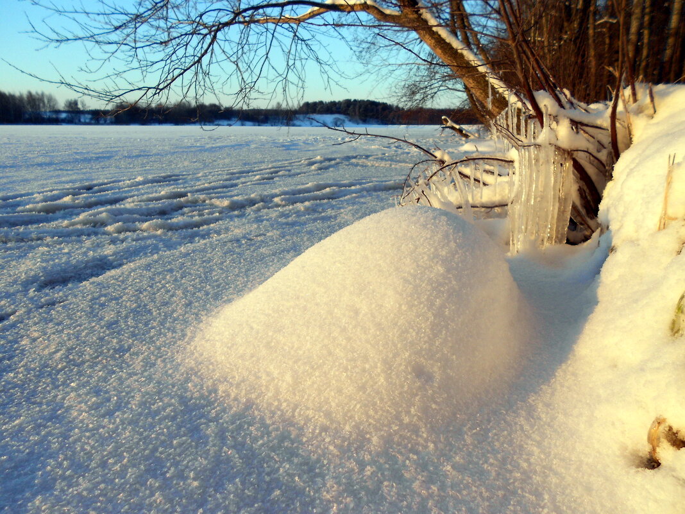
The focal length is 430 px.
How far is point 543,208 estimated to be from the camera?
176cm

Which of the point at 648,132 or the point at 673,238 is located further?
the point at 648,132

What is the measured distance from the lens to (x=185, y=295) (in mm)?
1848

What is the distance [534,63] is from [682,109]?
55 cm

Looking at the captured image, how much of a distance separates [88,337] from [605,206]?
1912 millimetres

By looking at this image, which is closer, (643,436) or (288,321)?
(643,436)

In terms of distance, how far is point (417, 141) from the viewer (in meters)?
12.1

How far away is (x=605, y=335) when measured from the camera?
43.6 inches

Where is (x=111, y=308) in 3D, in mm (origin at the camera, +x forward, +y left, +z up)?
(1729, 934, -208)

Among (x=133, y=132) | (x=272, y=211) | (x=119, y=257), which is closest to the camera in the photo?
(x=119, y=257)

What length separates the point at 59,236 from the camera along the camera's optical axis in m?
2.82

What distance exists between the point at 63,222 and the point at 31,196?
1234mm

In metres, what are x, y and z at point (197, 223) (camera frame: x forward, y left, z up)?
(3.23, 1.10, 0.25)

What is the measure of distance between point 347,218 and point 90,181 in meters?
3.28

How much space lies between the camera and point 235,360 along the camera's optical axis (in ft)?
3.90

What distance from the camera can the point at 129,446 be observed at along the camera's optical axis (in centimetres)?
94

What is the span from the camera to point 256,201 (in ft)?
13.5

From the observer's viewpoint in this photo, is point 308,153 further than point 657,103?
Yes

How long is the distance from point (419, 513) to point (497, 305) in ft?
2.07

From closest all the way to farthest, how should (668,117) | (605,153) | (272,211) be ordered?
(668,117) < (605,153) < (272,211)

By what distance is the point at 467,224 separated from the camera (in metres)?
1.45

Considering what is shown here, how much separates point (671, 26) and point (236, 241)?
5.17 meters

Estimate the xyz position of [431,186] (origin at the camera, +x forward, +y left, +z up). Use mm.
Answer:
(2102, -438, 348)
